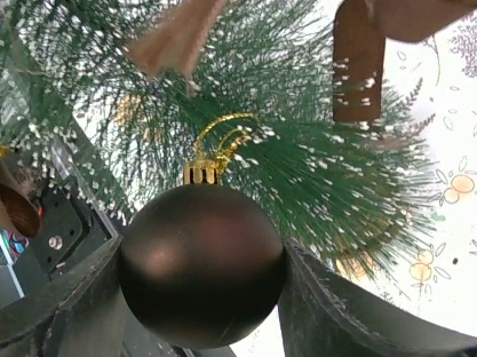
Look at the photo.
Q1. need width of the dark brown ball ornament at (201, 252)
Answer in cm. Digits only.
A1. 4.5

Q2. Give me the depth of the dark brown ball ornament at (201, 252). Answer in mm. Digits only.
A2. 115

